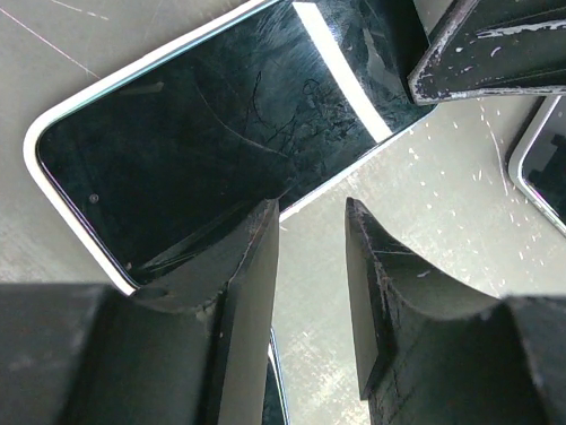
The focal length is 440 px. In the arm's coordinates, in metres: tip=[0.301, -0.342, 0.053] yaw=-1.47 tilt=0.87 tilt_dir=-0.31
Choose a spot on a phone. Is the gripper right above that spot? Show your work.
Phone: pixel (260, 105)
Where the gripper would land: (283, 198)
Offset right in the picture ≈ -0.009 m
Offset up in the picture ≈ 0.035 m
Picture right, in the arm's axes = (cos(yaw), sin(yaw)) = (cos(-1.47), sin(-1.47)) = (0.101, -0.995)
Picture up, in the arm's axes = (-sin(yaw), cos(yaw)) = (0.995, 0.101)
Move = offset right × picture right + offset up × picture up = -0.009 × (0.101, -0.995) + 0.035 × (0.995, 0.101) = (0.034, 0.012) m
New position = tip + move = (0.301, -0.342) + (0.034, 0.012) = (0.335, -0.330) m
Distance to move = √(0.034² + 0.012²) = 0.036 m
Lined up (within 0.02 m)? 0.036 ≥ 0.02, so no
